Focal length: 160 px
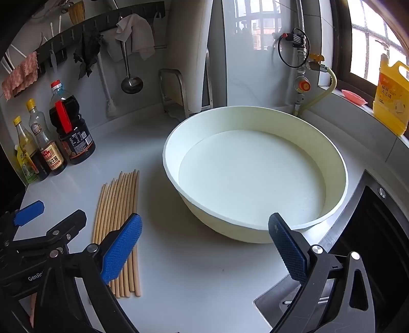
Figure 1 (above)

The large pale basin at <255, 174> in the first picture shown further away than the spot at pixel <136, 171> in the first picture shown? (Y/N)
N
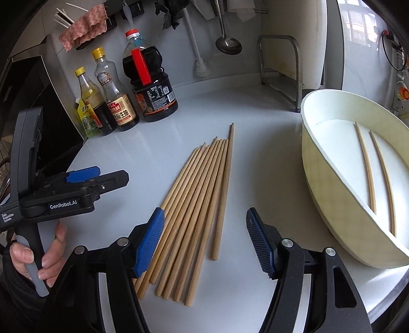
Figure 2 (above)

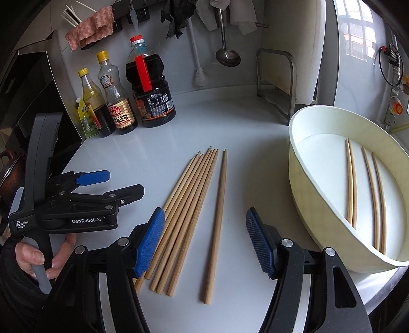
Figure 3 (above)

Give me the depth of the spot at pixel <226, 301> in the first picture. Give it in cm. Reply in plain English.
That's 14.0 centimetres.
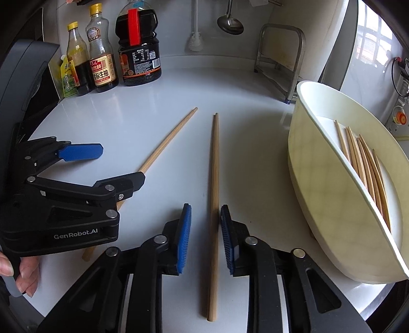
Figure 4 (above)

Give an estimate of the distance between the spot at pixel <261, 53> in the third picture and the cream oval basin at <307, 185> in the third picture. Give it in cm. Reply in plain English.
Somewhere around 42.9 centimetres.
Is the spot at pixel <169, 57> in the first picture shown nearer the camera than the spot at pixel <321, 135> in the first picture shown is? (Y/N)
N
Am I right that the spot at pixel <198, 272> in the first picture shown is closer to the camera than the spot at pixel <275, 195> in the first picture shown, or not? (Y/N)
Y
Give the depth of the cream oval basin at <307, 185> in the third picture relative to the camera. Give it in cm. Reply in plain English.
Close to 11.9 centimetres.
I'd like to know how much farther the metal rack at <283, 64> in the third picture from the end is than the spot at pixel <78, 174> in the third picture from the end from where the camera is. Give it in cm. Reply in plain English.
Around 8.2 centimetres, I think.
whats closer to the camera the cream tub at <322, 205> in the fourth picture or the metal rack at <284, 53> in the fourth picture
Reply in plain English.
The cream tub.
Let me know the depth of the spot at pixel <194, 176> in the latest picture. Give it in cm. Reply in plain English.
It's roughly 15.4 centimetres from the lens.
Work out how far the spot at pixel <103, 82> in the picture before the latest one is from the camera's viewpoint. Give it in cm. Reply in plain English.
Estimated at 29.5 centimetres.
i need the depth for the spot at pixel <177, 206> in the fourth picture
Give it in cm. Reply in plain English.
Around 13.4 centimetres.
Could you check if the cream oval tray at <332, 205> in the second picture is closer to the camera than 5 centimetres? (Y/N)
N
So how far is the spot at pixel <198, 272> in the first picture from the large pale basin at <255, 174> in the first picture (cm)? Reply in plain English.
That's roughly 17.3 centimetres.
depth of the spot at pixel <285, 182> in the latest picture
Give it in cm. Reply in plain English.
The depth is 15.1 centimetres.
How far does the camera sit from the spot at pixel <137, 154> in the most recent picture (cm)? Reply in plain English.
Depth: 17.1 centimetres.
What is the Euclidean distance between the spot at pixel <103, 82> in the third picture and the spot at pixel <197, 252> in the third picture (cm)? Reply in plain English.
About 43.6 centimetres apart.
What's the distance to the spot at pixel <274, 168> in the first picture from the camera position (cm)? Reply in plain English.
Its depth is about 25.6 centimetres.
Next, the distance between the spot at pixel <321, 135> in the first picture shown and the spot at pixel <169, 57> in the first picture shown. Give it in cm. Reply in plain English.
Straight line: 44.0 centimetres.
